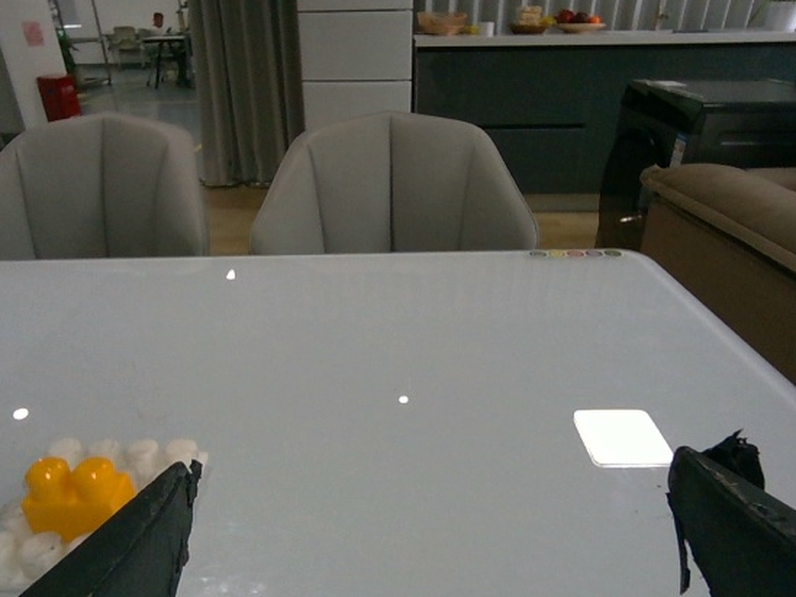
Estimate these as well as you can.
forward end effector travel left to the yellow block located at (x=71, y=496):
0.197 m.
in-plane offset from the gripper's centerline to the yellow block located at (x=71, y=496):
Left by 0.198 m / down by 0.209 m.
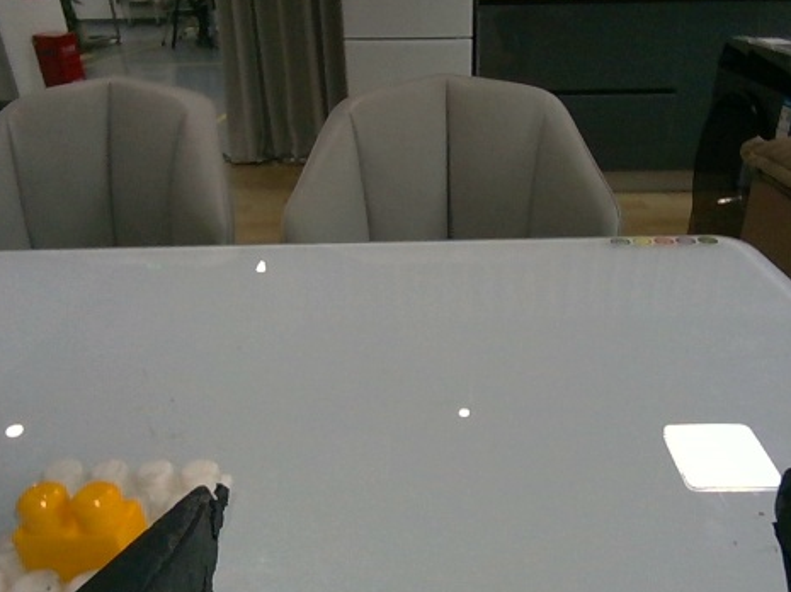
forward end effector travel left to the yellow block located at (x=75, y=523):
0.198 m.
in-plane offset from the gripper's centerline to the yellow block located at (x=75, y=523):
Left by 0.198 m / down by 0.208 m.
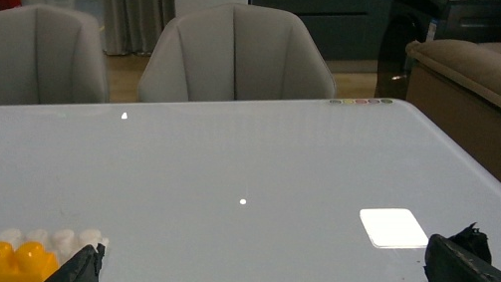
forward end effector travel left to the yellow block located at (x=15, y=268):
0.197 m.
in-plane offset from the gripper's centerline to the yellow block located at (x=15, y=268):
Left by 0.198 m / down by 0.209 m.
